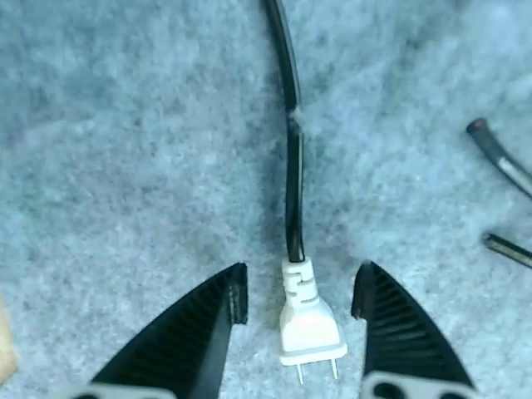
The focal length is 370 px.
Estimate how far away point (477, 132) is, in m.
0.119
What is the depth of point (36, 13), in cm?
9.5
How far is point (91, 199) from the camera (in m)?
0.115
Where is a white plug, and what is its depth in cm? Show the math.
Location: (312, 337)
Endpoints: (280, 321), (335, 321)
Size in the image = 335 - 280 = 55 px
True size ≈ 1.9 cm
Depth = focal length · true size / size in the image = 370 · 1.9 / 55 = 12.8 cm
